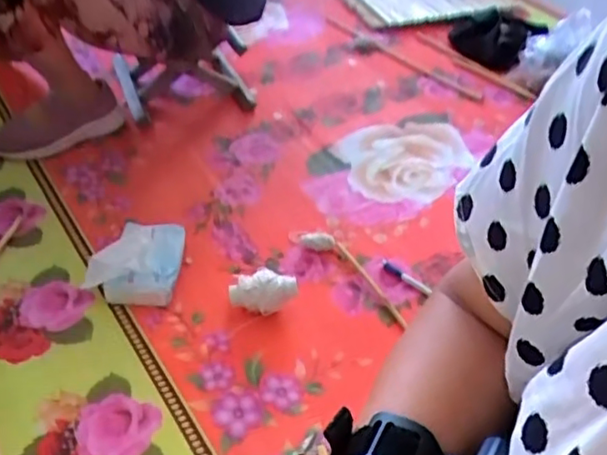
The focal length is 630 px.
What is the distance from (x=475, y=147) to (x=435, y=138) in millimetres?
99

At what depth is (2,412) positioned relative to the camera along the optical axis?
0.83m

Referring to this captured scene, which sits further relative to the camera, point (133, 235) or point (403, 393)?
point (133, 235)

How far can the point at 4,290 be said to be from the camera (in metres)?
0.99

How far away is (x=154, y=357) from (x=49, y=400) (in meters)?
0.15

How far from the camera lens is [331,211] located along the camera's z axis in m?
1.28

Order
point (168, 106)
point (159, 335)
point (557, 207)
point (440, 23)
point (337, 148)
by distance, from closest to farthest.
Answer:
point (557, 207), point (159, 335), point (337, 148), point (168, 106), point (440, 23)

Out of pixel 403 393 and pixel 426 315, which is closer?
pixel 403 393

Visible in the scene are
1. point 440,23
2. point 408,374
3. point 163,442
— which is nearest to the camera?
point 408,374

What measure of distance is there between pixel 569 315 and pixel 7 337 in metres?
0.83

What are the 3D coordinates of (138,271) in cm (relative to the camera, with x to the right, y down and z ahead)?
(-26.4, 7.0, 100.7)

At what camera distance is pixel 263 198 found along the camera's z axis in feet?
4.39

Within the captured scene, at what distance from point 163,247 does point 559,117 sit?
0.84 meters

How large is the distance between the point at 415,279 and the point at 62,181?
72.4cm

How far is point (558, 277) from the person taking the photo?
0.29 m

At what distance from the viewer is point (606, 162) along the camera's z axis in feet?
0.87

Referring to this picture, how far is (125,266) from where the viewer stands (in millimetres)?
1008

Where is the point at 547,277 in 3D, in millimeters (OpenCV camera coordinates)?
(116, 24, 297)

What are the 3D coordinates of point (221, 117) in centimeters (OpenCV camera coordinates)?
(-25.9, -34.9, 198.0)

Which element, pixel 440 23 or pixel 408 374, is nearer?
pixel 408 374

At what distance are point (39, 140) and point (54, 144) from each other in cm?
3.9

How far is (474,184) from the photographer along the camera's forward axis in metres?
0.38

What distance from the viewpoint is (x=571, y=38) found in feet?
5.74
